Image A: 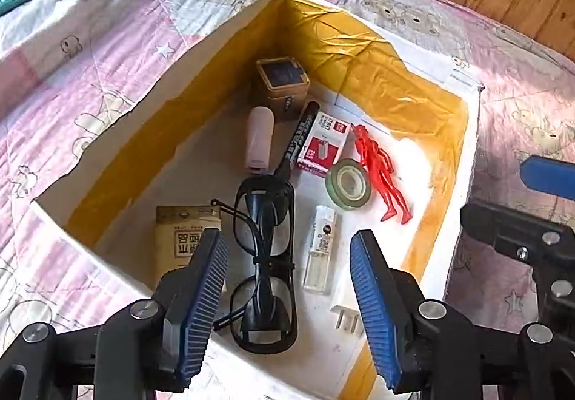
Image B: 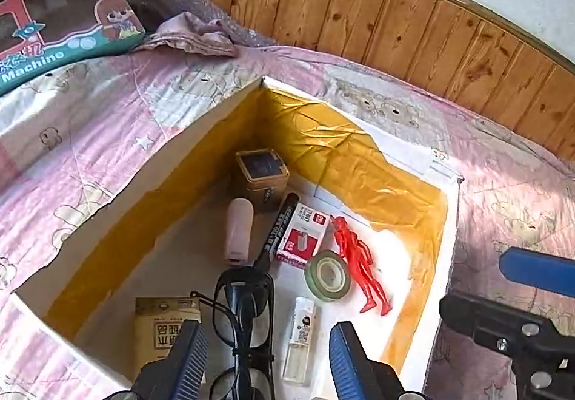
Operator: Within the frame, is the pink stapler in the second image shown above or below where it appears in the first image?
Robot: below
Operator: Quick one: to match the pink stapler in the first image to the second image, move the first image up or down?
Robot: down
